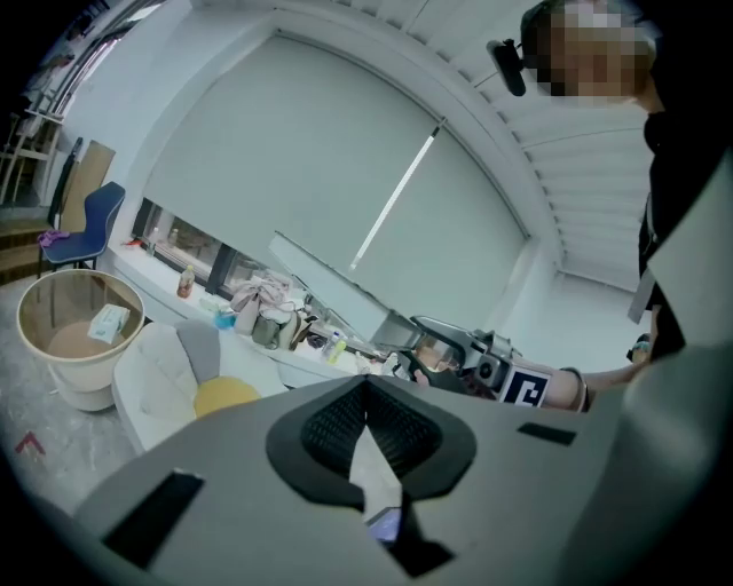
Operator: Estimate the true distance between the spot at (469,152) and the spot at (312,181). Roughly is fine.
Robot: About 57 in
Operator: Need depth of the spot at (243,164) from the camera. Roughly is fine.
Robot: About 33 in
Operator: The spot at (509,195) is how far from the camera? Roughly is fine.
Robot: About 56 in
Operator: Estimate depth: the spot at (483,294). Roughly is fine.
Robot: About 66 in
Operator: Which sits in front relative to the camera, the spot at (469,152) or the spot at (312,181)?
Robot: The spot at (312,181)
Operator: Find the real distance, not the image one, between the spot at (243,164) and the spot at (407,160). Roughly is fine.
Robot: About 46 in
